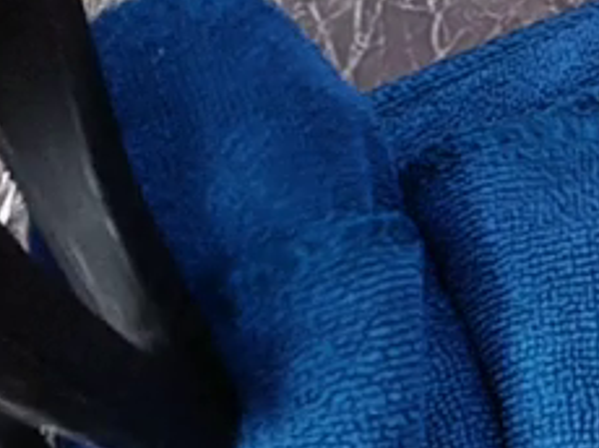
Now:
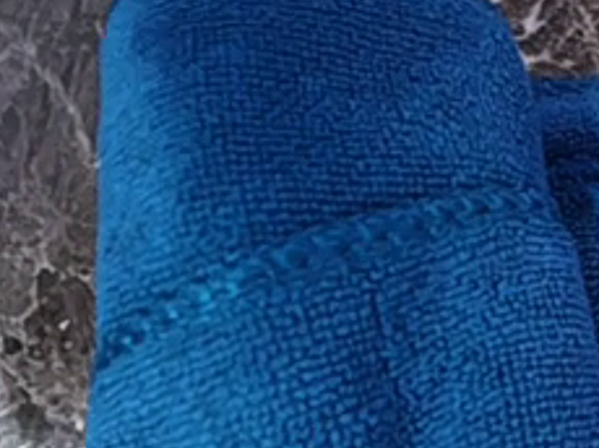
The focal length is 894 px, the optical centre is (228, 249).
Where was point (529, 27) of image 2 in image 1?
out of view
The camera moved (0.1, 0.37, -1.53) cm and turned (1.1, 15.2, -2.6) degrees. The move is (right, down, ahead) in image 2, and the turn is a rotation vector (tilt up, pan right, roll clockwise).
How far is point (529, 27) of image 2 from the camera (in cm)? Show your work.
Same point in image 1: out of view, so can't triangulate
Depth ≈ 14.8 cm
